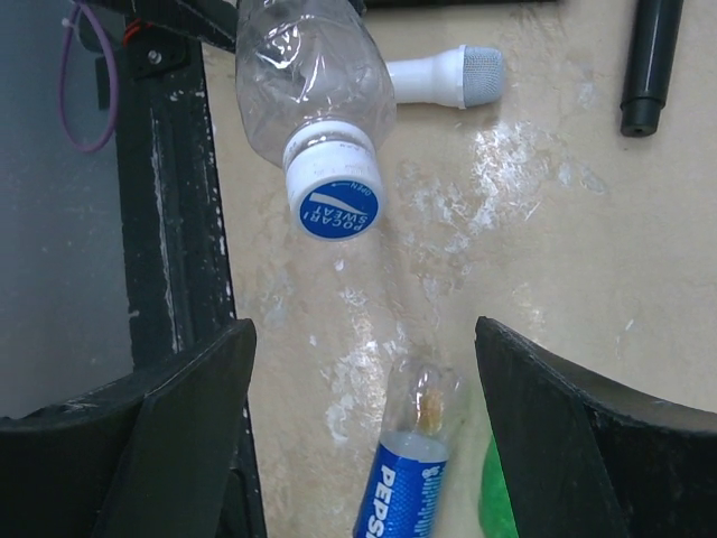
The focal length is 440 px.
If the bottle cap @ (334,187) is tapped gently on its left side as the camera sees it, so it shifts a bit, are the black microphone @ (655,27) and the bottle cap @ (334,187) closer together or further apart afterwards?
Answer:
closer together
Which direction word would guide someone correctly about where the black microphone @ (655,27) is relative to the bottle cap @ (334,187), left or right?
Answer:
right
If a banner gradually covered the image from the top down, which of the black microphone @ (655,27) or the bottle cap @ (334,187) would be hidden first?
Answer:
the black microphone
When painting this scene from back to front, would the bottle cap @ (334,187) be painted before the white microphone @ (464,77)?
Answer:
no
